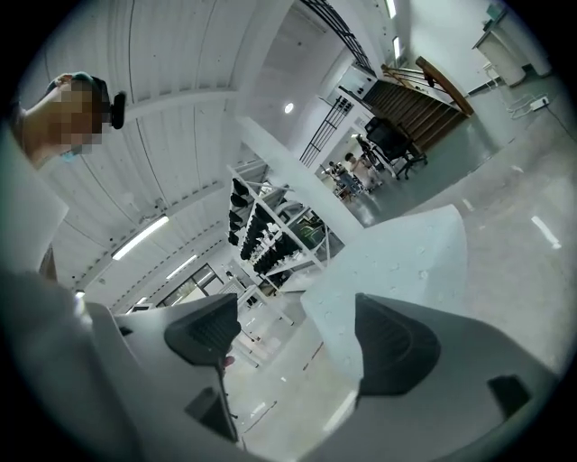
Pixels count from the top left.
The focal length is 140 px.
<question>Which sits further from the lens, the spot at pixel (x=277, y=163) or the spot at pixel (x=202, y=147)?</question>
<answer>The spot at pixel (x=202, y=147).</answer>
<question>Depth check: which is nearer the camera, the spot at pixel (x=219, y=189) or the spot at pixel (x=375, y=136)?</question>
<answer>The spot at pixel (x=375, y=136).</answer>
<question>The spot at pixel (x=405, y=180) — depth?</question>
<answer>Roughly 1.81 metres.</answer>
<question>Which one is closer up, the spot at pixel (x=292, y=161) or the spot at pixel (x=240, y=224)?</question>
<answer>The spot at pixel (x=292, y=161).</answer>
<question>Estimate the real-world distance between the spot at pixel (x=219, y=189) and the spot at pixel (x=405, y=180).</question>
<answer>Roughly 3.61 metres.</answer>
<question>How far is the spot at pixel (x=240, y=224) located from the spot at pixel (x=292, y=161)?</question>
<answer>Roughly 1.28 metres.</answer>
